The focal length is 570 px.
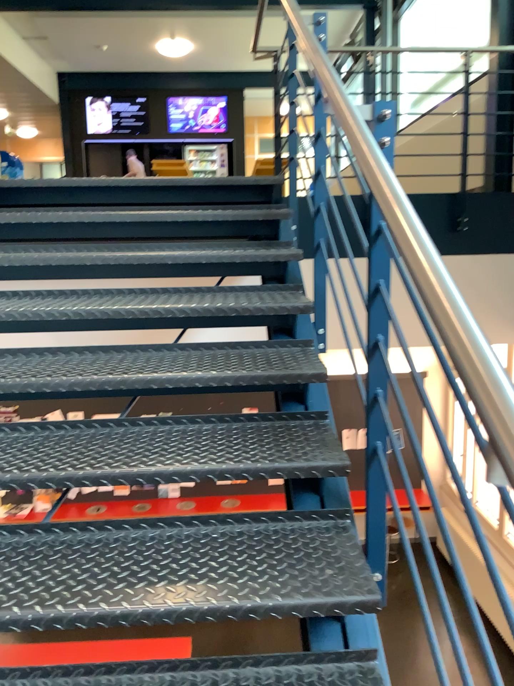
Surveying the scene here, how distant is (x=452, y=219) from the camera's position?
13.8 feet

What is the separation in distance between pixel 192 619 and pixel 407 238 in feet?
2.88

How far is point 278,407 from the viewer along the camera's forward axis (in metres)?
1.80

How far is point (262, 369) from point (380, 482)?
1.59ft

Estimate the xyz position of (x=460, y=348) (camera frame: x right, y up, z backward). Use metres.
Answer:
(0.21, -0.01, -0.59)

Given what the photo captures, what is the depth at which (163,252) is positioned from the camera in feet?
7.46

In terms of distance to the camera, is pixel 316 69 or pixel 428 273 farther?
pixel 316 69

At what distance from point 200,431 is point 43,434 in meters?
0.44

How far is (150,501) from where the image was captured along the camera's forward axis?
58.7 inches

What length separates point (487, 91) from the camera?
420 centimetres

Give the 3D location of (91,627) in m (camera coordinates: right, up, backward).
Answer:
(-0.33, -0.59, -1.16)

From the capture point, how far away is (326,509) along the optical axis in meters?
1.52

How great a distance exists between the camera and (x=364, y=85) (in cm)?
374

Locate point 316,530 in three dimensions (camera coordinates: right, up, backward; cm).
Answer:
(15, -48, -141)

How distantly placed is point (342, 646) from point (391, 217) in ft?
3.17

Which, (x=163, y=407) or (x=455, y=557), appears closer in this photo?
(x=455, y=557)

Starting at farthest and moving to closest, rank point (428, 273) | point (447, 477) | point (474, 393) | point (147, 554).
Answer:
1. point (147, 554)
2. point (447, 477)
3. point (428, 273)
4. point (474, 393)

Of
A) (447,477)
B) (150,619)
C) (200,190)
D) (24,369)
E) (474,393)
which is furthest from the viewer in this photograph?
(200,190)

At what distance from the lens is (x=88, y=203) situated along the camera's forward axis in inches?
108

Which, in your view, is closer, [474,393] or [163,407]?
[474,393]

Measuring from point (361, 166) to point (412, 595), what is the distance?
961 millimetres

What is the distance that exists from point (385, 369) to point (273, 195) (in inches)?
59.5

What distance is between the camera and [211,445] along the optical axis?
1.55 metres
